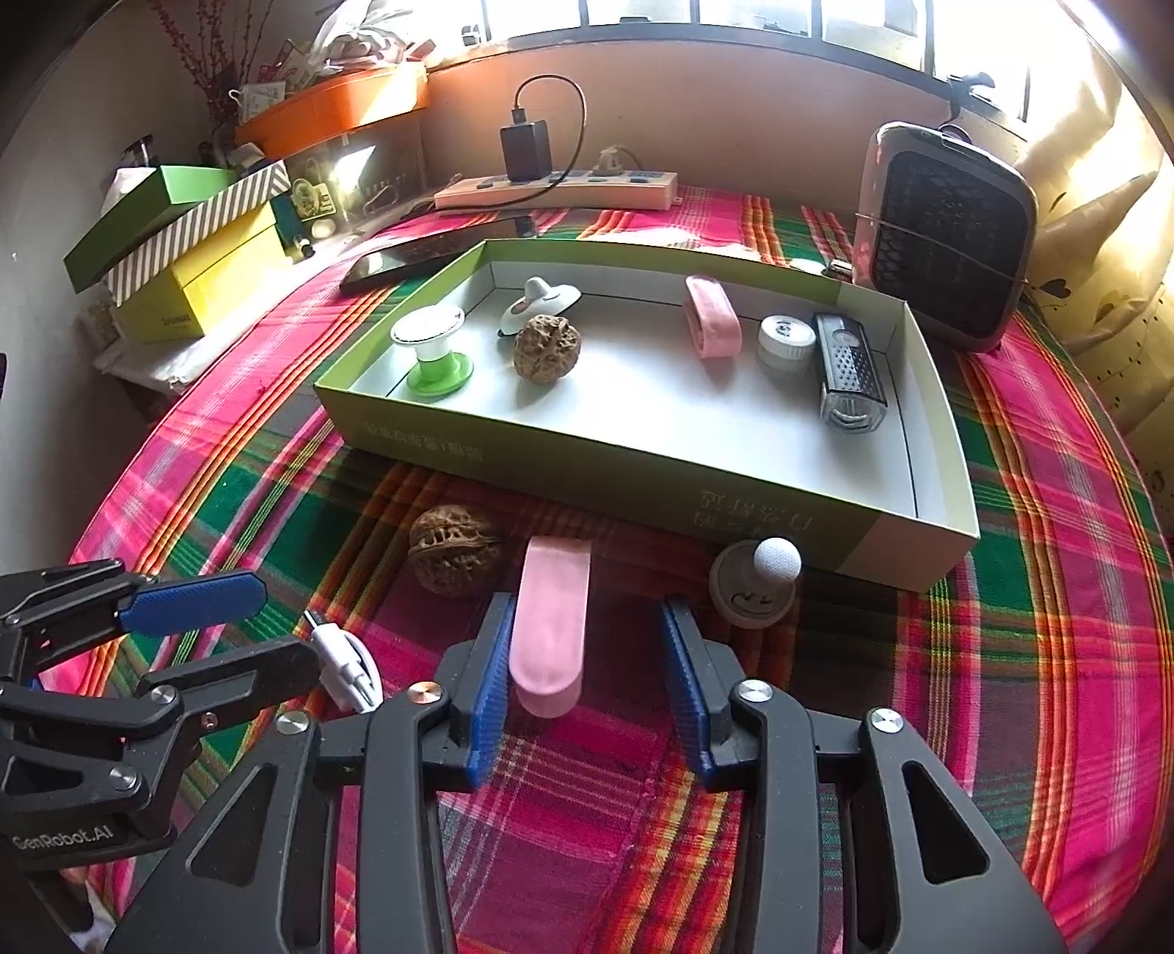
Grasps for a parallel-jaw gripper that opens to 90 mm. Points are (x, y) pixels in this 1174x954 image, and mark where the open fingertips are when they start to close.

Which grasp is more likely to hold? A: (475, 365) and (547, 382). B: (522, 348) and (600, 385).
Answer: B

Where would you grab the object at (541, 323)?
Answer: [[497, 375], [605, 369]]

